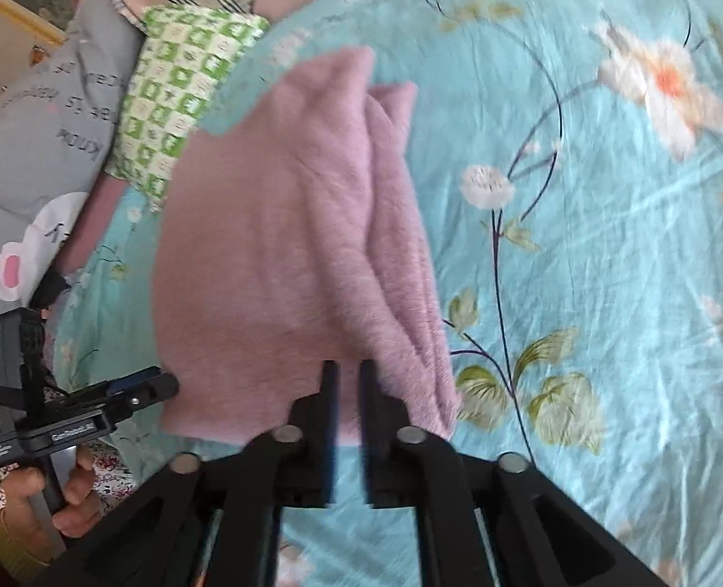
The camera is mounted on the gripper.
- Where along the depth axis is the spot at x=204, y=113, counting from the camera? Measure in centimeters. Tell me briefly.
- The spot at x=204, y=113 sits 41cm from the camera.
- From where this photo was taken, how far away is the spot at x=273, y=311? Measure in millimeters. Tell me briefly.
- Seen from the camera, the spot at x=273, y=311 lies at a depth of 173mm.
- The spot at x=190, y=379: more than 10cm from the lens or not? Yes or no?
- Yes
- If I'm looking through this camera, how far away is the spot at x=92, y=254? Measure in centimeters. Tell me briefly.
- The camera sees the spot at x=92, y=254 at a depth of 47cm.
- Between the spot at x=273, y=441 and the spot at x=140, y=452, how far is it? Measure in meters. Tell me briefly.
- The spot at x=140, y=452 and the spot at x=273, y=441 are 0.36m apart.
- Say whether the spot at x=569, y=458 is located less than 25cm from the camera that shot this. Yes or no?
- Yes
